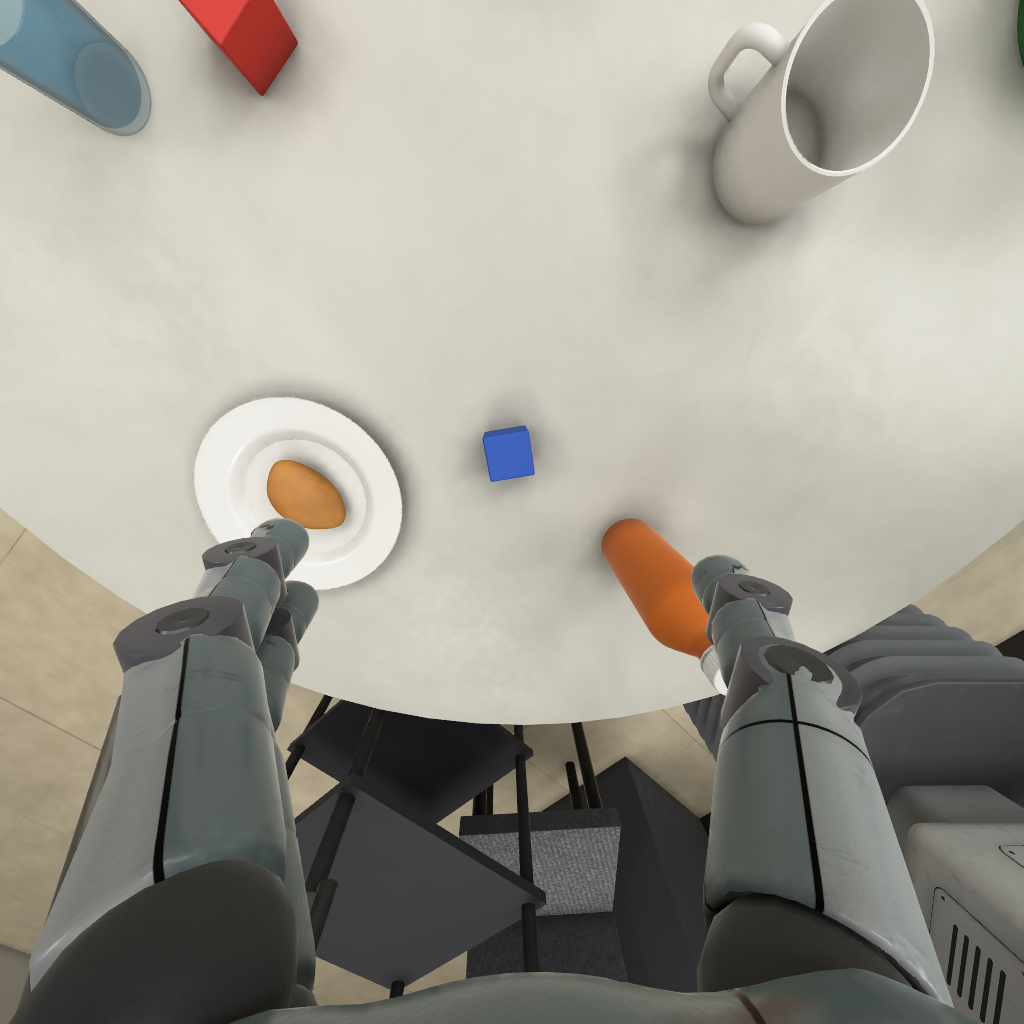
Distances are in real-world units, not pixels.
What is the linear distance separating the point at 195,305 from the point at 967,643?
1.04 m

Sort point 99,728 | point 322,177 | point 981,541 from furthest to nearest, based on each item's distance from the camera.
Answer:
point 99,728 → point 981,541 → point 322,177

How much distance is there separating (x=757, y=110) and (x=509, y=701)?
64.7 centimetres

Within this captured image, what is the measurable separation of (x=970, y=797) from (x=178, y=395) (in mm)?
1062

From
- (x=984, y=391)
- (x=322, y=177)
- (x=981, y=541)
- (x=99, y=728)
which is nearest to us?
(x=322, y=177)

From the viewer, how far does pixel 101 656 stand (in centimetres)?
135.7

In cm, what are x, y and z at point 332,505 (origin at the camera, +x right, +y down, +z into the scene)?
(-19.5, -0.7, 39.4)

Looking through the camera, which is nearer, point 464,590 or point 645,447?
point 645,447

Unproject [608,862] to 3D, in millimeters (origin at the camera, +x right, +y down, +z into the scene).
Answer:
(288, 1045, 1083)

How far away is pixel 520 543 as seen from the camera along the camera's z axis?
1.449 feet

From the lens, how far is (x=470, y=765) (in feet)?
3.26

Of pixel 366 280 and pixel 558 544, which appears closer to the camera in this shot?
pixel 366 280

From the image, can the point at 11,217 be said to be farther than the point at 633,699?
No

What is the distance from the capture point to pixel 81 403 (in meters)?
0.38

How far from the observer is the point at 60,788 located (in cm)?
156.8

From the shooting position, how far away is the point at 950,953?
0.34 meters

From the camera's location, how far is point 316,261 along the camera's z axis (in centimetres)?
34.1

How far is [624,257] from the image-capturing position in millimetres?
348

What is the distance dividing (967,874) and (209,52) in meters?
0.97

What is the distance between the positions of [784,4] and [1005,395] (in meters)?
0.44

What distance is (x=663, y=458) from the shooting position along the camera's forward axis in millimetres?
413

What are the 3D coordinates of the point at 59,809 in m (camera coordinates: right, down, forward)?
(-2.003, 1.317, 1.609)

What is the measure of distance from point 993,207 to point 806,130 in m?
0.21
